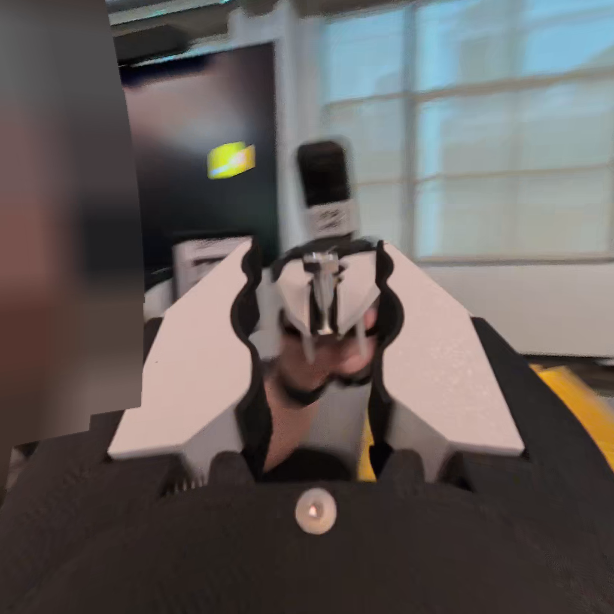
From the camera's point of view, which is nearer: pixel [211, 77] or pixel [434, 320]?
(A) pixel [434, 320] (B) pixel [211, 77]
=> (A)
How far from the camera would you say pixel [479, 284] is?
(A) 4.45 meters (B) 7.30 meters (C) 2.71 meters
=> (C)
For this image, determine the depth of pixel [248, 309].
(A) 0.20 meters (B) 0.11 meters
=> (B)
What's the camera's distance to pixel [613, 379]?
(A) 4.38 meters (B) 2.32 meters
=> (B)
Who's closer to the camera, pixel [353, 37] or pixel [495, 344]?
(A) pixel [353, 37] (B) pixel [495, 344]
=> (B)
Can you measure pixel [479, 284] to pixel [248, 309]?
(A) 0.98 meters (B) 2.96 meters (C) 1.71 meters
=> (B)
